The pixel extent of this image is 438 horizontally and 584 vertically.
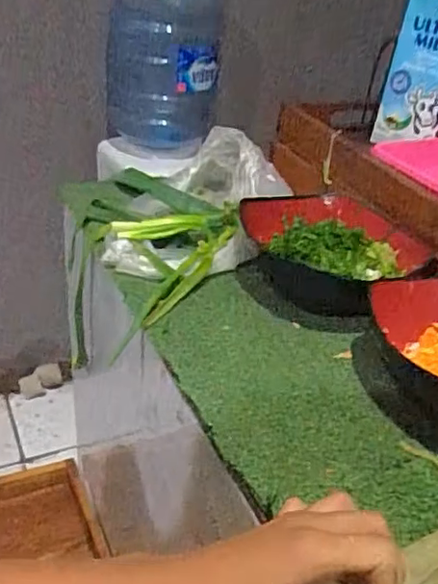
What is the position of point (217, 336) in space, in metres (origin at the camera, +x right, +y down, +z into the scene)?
(-0.002, 0.042, 0.557)

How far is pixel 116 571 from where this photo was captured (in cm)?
31.5

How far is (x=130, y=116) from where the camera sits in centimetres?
152.8

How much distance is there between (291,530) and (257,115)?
133.3 cm

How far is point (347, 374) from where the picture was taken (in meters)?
0.536

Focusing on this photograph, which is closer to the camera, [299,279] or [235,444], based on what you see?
[235,444]

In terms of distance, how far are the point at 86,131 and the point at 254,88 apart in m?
0.455

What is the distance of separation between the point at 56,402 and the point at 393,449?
154.4 centimetres

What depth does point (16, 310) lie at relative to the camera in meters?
1.803

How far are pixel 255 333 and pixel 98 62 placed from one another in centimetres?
110.7

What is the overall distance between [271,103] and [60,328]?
91.2 centimetres

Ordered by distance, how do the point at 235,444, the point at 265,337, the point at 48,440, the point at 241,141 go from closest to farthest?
the point at 235,444 < the point at 265,337 < the point at 241,141 < the point at 48,440

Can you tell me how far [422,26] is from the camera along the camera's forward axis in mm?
824

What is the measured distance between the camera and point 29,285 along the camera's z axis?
5.745 ft

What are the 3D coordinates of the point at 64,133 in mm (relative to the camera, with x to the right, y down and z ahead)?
(-407, -415, 1562)

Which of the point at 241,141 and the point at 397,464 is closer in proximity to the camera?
the point at 397,464

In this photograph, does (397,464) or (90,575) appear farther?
(397,464)

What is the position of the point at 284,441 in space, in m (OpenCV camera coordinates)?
(0.050, 0.113, 0.449)

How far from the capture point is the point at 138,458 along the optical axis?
41.70 inches

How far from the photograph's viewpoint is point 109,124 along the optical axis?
5.107ft

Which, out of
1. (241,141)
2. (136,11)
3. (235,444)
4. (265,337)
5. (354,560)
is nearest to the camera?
(354,560)

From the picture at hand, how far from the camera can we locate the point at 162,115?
4.915ft

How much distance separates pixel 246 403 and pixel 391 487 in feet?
0.410
